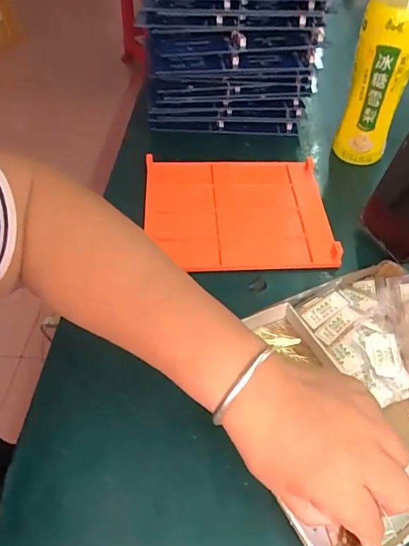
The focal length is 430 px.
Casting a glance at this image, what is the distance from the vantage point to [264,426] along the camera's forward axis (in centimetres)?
23.9

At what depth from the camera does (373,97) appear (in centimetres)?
48.0

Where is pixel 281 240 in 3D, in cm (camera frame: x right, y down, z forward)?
(8.3, -3.1, 44.8)

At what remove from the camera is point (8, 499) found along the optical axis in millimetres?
293

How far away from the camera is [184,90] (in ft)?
1.81

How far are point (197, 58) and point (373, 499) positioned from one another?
48.5cm

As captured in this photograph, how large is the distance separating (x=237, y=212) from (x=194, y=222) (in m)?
0.05

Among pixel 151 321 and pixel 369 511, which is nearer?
pixel 369 511

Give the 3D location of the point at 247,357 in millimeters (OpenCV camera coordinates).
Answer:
(27, 52, 251)

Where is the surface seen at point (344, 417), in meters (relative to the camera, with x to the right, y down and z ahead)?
(0.079, 0.081, 0.228)

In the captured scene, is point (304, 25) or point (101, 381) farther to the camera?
point (304, 25)

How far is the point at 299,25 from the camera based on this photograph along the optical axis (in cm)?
49.8

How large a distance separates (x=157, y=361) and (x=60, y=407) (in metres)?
0.10

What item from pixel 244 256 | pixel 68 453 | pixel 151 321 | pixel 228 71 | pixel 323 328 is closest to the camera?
pixel 151 321

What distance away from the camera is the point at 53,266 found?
0.934 ft

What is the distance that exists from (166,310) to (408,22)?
1.235 feet

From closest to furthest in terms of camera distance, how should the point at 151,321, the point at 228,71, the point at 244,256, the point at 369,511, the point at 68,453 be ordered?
1. the point at 369,511
2. the point at 151,321
3. the point at 68,453
4. the point at 244,256
5. the point at 228,71

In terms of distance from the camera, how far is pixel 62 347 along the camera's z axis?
327mm

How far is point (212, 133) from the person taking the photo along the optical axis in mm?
595

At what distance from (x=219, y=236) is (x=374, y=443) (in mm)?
272

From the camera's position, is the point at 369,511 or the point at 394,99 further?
the point at 394,99

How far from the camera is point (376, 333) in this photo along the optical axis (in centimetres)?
35.4

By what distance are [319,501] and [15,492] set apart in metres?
0.20
